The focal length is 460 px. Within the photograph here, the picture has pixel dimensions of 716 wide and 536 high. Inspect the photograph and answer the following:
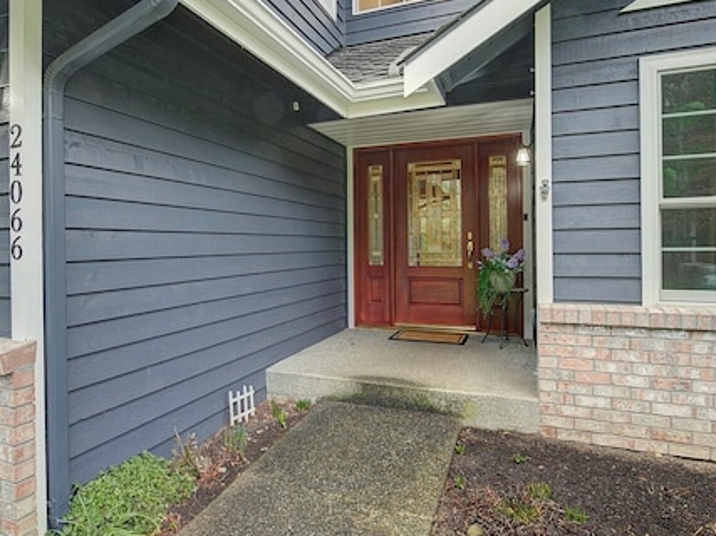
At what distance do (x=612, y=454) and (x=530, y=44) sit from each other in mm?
2710

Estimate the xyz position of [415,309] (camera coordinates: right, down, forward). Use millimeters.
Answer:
(638, 471, 5506)

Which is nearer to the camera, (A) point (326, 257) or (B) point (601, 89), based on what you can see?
(B) point (601, 89)

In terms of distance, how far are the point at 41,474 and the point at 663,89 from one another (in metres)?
3.91

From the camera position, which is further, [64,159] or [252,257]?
[252,257]

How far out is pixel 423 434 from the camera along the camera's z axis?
9.94 ft

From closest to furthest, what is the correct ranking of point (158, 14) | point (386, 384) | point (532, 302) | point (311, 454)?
1. point (158, 14)
2. point (311, 454)
3. point (386, 384)
4. point (532, 302)

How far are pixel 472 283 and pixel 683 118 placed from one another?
2716 mm

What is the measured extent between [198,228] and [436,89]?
1.98 m

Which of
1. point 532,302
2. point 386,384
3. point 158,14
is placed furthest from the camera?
point 532,302

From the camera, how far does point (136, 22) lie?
1919 millimetres

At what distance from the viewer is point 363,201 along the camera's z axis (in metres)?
5.61

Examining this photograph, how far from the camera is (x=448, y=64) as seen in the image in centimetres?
291

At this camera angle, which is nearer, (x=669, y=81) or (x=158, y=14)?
(x=158, y=14)

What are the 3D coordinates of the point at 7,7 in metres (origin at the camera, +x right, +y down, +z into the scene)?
(-1.57, -1.16, 1.90)

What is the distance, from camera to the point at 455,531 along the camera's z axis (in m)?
2.26

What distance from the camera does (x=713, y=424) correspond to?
291 centimetres

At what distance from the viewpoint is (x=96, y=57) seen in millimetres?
2034

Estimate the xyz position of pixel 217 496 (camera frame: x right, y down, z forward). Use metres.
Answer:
(-0.77, 1.23, 2.50)

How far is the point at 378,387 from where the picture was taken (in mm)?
3487

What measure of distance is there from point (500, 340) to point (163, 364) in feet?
11.0

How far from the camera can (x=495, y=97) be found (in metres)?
3.77

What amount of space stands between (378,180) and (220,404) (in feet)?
10.8
